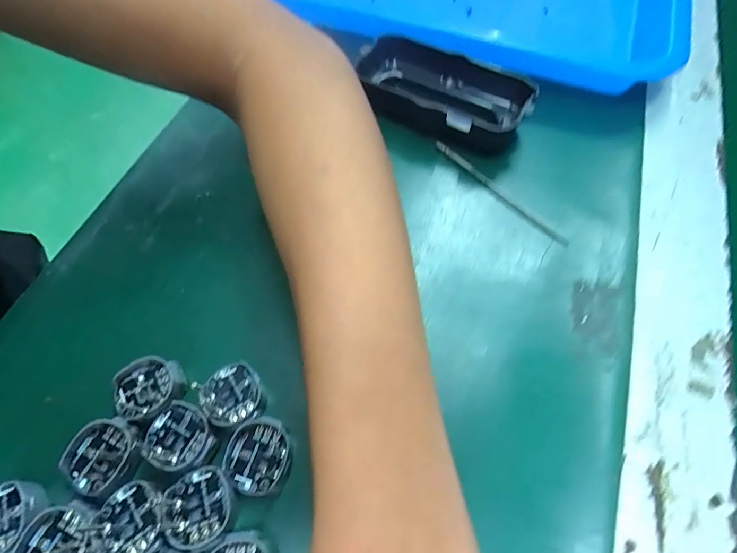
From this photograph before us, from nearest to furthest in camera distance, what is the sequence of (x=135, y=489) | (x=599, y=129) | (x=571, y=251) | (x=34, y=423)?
(x=135, y=489) → (x=34, y=423) → (x=571, y=251) → (x=599, y=129)

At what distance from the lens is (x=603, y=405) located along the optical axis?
18.1cm

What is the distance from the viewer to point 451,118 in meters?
0.250

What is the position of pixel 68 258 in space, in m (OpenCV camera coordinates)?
(-0.159, -0.009, 0.220)

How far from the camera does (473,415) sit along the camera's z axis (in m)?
0.182

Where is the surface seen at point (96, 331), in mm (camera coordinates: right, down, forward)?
(-135, 27, 205)

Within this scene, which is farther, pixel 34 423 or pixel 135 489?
pixel 34 423

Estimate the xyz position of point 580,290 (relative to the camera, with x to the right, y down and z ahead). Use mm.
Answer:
(107, 7, 209)

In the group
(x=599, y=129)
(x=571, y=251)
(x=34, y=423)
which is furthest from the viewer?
(x=599, y=129)

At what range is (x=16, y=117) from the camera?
1302 mm

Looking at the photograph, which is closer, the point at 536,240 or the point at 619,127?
the point at 536,240

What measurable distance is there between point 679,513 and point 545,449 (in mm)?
55

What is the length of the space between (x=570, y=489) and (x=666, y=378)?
0.236 ft

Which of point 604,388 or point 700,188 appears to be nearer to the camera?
point 604,388

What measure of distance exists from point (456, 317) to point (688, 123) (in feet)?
0.692

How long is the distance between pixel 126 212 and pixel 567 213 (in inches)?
9.81

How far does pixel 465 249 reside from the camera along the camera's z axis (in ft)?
0.741

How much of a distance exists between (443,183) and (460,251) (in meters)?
0.050

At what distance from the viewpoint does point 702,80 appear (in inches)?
11.50

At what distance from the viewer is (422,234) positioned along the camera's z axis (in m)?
0.232

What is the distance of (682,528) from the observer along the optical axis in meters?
0.163

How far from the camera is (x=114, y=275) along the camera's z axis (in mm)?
216
